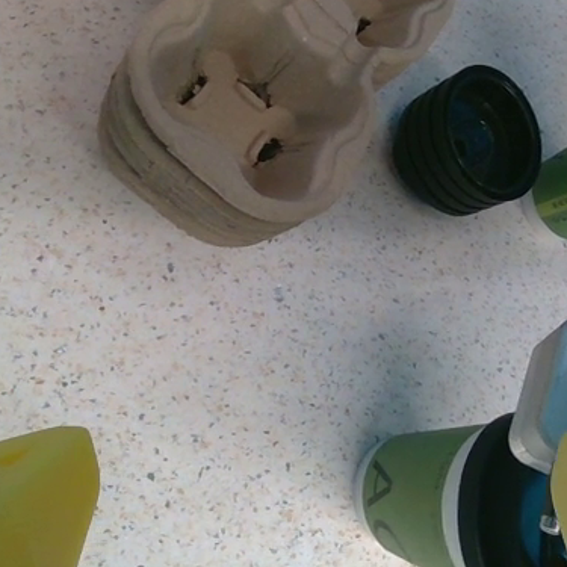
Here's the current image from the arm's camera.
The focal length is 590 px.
Tell me the sideways distance I'd have to cover to line up with the stacked pulp cup carriers. Answer in inches. Digits only. Count left as positive.
+1.1

In the image seen by the wrist camera, must the arm shift upward or downward to aim at the stacked pulp cup carriers?
up

